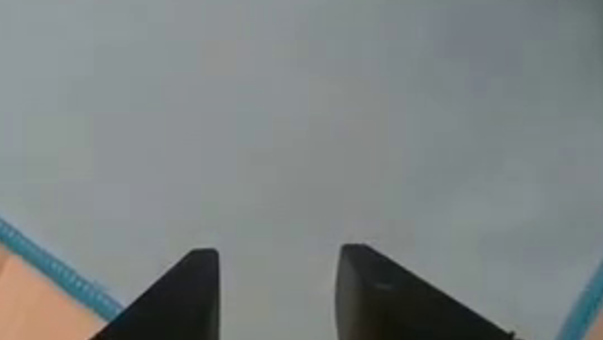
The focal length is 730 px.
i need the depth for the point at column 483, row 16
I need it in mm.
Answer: That's 253 millimetres.
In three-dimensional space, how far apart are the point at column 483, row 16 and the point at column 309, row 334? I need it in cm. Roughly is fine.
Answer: 12 centimetres
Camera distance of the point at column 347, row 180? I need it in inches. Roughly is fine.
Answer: The point at column 347, row 180 sits about 9 inches away.
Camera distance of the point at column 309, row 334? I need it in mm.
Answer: Looks like 221 millimetres.
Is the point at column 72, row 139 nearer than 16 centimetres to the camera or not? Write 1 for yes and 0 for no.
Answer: 0
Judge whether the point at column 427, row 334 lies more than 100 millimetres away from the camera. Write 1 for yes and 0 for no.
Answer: 0
